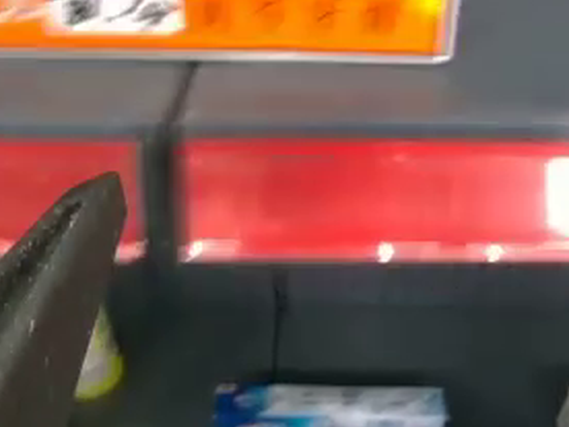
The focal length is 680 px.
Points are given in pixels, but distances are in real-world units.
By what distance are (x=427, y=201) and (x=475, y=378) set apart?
0.439 metres

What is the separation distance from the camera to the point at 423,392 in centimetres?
57.5

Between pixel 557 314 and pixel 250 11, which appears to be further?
pixel 557 314

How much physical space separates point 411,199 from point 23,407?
0.524ft

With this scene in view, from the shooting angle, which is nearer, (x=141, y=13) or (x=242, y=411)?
(x=141, y=13)

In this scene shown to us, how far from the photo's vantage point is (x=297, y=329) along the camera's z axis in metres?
0.659

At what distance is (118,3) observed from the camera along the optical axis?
0.846ft

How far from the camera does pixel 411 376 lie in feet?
2.029

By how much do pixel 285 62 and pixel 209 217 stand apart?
2.75 inches

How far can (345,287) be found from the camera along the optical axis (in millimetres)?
688

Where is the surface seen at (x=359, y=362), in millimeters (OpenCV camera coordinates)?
(72, 141, 631)

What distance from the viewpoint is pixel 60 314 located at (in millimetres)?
101

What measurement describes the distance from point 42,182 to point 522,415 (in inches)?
19.71

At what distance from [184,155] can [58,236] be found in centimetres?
12.0

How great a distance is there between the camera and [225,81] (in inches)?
9.70

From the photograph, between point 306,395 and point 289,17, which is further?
point 306,395

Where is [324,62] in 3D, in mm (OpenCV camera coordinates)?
(16, -57, 258)

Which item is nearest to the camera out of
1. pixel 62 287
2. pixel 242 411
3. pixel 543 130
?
pixel 62 287

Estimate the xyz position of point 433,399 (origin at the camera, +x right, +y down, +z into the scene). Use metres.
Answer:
(0.130, 0.161, 0.570)

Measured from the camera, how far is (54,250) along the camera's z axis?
0.345 feet

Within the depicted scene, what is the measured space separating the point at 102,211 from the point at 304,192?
114 millimetres

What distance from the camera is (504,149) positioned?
0.222 m

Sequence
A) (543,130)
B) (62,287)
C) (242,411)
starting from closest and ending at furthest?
(62,287), (543,130), (242,411)
